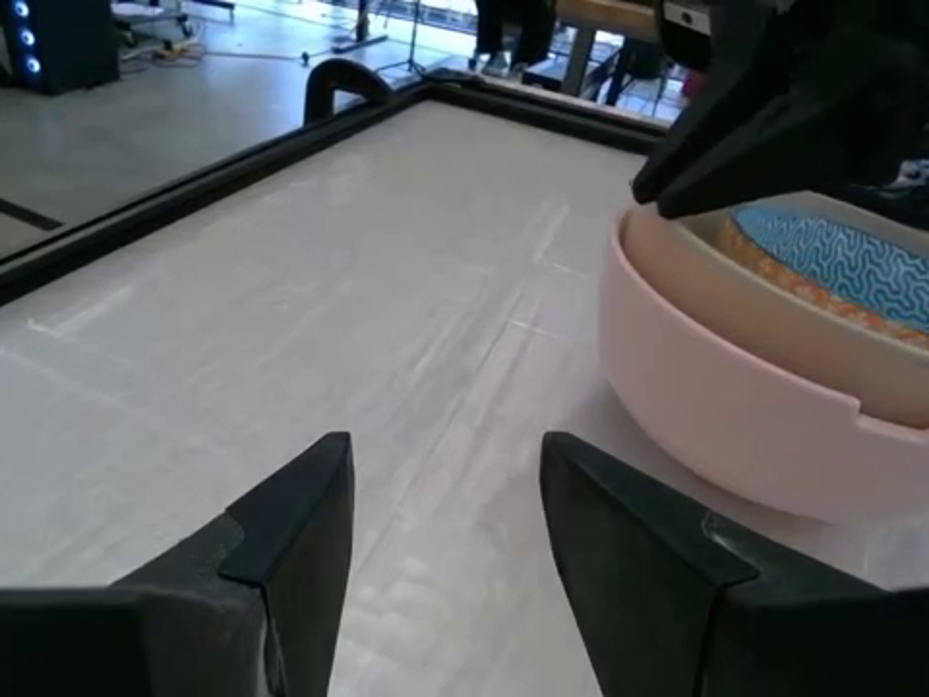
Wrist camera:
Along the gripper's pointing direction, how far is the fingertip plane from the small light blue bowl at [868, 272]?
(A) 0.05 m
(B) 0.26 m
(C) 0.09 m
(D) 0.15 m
D

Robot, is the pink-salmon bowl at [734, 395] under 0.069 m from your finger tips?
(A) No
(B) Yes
A

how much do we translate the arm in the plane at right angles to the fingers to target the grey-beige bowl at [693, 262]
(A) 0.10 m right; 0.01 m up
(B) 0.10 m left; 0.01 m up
A

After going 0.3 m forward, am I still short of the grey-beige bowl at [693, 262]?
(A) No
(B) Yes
A

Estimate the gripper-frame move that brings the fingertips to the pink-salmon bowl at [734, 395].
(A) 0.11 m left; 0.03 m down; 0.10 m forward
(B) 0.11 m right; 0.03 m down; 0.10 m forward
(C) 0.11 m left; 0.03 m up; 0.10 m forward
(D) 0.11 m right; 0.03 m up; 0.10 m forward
B

